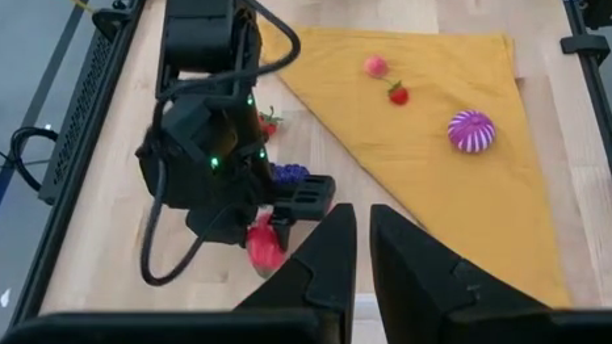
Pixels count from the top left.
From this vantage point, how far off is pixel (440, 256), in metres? 0.075
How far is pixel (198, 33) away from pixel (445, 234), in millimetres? 348
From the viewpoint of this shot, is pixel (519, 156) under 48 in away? Yes.
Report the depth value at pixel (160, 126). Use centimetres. 31.2
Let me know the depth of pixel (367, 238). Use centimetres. 52.3
